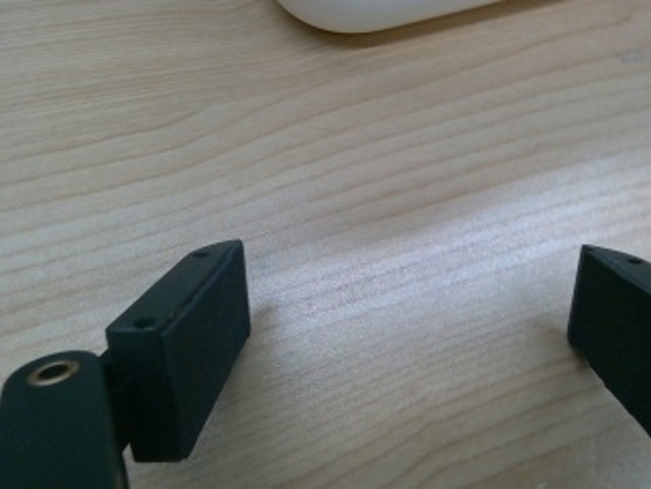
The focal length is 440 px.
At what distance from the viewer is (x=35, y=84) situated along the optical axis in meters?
0.152

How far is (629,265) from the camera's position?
0.241 ft

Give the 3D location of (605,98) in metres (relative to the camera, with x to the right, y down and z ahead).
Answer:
(0.090, -0.047, 0.133)

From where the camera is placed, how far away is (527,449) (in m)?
0.088

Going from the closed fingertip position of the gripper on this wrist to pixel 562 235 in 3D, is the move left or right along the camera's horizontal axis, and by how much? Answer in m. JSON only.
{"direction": "right", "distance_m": 0.042}

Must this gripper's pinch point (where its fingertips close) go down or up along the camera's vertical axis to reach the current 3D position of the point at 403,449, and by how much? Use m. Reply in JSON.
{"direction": "down", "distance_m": 0.035}

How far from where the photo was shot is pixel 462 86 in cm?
13.9

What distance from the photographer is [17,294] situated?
0.115m

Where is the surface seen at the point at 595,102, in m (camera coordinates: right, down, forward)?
(0.086, -0.045, 0.132)

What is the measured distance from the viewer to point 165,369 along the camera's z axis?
6.3 cm

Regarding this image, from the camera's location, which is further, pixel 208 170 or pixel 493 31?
pixel 493 31

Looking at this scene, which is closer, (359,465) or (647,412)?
(647,412)

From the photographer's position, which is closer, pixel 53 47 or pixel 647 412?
pixel 647 412

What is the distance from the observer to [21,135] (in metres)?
0.141

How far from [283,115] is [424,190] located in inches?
1.97

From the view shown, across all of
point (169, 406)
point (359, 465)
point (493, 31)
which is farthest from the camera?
point (493, 31)

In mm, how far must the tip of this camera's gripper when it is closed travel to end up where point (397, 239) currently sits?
9

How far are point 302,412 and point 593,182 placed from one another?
0.099 meters

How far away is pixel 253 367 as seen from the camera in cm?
10.1

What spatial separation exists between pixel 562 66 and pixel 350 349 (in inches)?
4.68

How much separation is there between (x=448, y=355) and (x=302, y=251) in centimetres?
4.4

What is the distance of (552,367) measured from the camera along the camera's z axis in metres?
0.095

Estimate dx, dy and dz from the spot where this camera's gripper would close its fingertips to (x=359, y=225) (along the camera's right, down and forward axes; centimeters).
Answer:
(-1.1, -1.3, 0.5)

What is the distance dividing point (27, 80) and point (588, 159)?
0.179 metres

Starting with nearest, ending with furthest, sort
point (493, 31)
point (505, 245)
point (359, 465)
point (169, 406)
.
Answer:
point (169, 406) → point (359, 465) → point (505, 245) → point (493, 31)

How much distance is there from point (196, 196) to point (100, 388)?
0.074 m

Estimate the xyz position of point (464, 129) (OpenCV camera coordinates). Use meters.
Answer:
(0.042, -0.035, 0.130)
